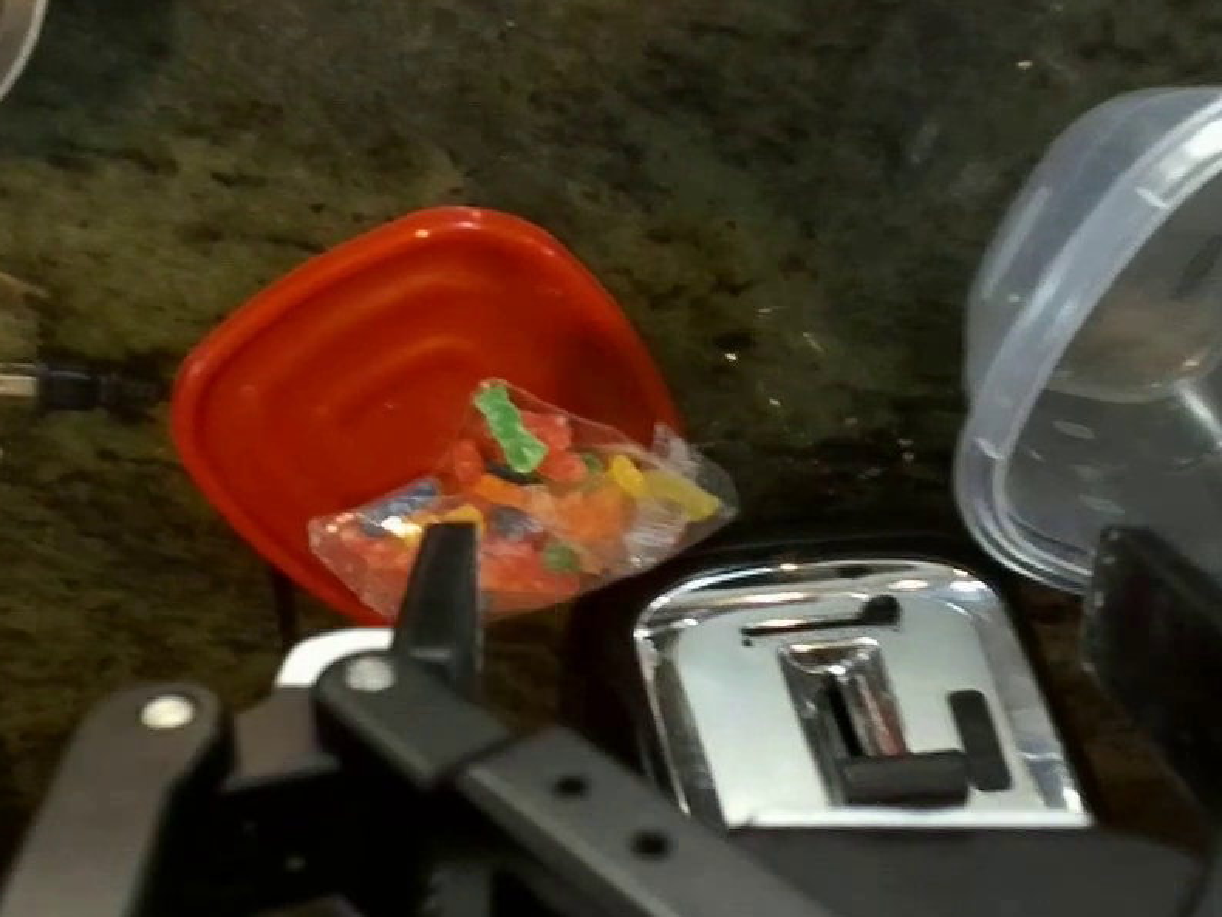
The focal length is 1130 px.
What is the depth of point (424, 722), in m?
0.107
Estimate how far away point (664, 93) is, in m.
0.336
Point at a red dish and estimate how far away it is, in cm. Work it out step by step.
Location: (449, 300)
Endpoints: (225, 514), (595, 280)
Apparent size = sqrt((595 - 225)**2 + (514 - 280)**2) = 438 px
Real size ~ 15.3 cm
Distance from the camera = focal length * real size / apparent size = 1130 * 15.3 / 438 = 39.5 cm
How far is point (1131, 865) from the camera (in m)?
0.091
